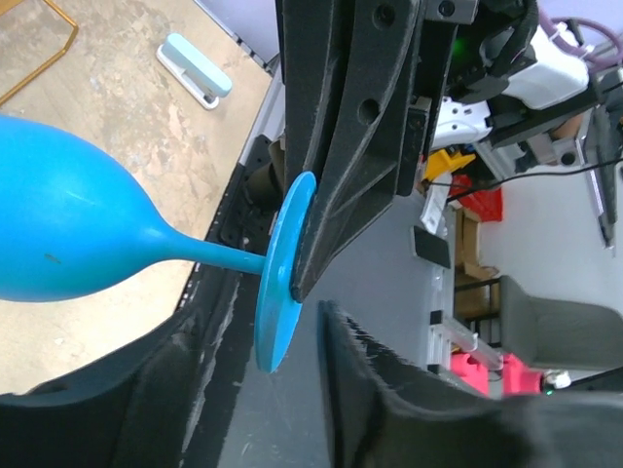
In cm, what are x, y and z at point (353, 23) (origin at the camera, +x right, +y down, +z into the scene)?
(1.6, -7.9, 15.8)

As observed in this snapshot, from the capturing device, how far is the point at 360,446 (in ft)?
0.264

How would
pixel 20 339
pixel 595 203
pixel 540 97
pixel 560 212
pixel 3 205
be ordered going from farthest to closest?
1. pixel 560 212
2. pixel 595 203
3. pixel 540 97
4. pixel 20 339
5. pixel 3 205

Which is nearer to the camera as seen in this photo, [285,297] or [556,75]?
[285,297]

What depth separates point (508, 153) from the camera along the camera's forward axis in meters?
1.335

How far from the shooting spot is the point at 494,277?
2.359 meters

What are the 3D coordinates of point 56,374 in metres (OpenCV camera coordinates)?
(-0.240, 0.132, 0.377)

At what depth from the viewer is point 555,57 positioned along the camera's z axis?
0.376 m

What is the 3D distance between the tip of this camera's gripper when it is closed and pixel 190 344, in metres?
0.036

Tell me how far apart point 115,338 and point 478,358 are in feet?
2.546

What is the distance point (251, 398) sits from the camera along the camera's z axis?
51.2cm

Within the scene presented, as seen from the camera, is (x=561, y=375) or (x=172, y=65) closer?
(x=172, y=65)

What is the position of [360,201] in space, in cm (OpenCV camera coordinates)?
(2.3, -1.5, 19.9)

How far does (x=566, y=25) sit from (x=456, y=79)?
0.797 feet

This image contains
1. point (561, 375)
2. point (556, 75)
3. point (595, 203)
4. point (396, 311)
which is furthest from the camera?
point (561, 375)

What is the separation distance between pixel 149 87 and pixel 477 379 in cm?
85.5

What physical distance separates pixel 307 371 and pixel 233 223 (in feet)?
0.761

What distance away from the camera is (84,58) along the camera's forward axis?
482 mm

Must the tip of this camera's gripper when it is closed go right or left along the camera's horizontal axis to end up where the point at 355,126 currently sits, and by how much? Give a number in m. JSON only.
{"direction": "right", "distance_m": 0.033}

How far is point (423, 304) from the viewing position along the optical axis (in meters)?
0.856

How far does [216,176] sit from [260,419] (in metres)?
0.324

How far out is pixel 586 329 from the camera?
84.81 inches

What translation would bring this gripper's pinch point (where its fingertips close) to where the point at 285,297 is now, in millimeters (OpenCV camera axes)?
(5, -1, 18)

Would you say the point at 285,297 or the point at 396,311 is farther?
the point at 396,311

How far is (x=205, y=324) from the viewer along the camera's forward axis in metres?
0.503

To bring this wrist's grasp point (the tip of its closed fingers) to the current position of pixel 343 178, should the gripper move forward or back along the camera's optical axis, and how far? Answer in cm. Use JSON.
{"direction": "forward", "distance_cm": 2.1}

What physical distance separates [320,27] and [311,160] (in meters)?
0.050
